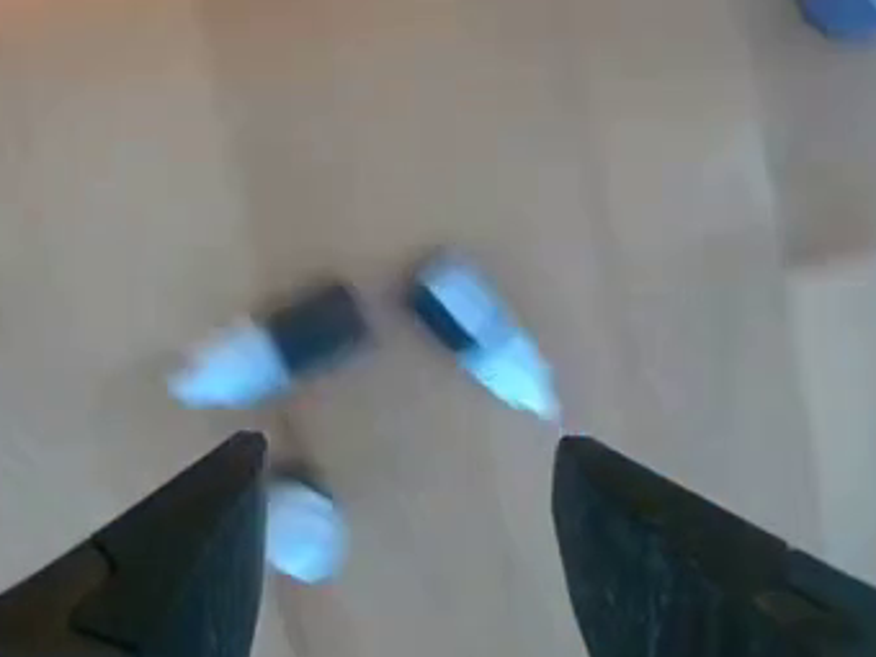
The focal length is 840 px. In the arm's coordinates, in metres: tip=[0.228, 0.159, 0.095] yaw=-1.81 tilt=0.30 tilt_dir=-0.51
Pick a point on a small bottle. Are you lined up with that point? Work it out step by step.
Small bottle: at (284, 346)
Where the gripper would land: (340, 381)
Gap right in the picture ~ -0.015 m
Gap up in the picture ~ 0.011 m
Picture right, in the arm's axes = (cos(yaw), sin(yaw)) = (cos(-1.81), sin(-1.81)) = (-0.237, -0.972)
Picture up, in the arm's axes = (-sin(yaw), cos(yaw)) = (0.972, -0.237)
Move = gap right * picture right + gap up * picture up = -0.015 * (-0.237, -0.972) + 0.011 * (0.972, -0.237) = (0.014, 0.012) m
New position = tip + move = (0.228, 0.159) + (0.014, 0.012) = (0.242, 0.171) m
Length of the move = sqrt(0.014**2 + 0.012**2) = 0.018 m
Lined up (within 0.02 m)? 0.018 < 0.02, so yes
